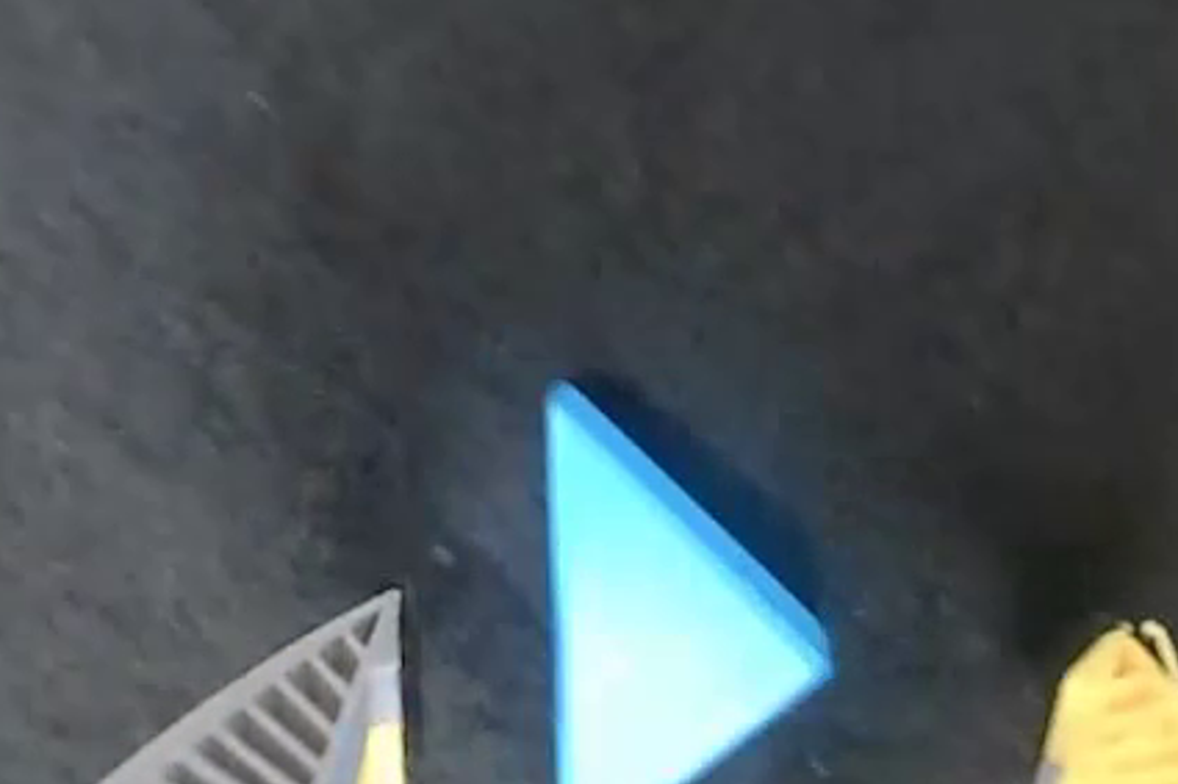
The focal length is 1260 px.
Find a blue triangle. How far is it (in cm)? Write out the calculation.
Location: (688, 649)
Opposite edges: (551, 626), (812, 618)
Apparent size = sqrt((812 - 551)**2 + (626 - 618)**2) = 261 px
Physical size ~ 2.3 cm
Distance = focal length * physical size / apparent size = 1260 * 2.3 / 261 = 11.1 cm
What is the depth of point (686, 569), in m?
0.106
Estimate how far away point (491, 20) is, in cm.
9.9
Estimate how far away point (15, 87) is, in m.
0.105
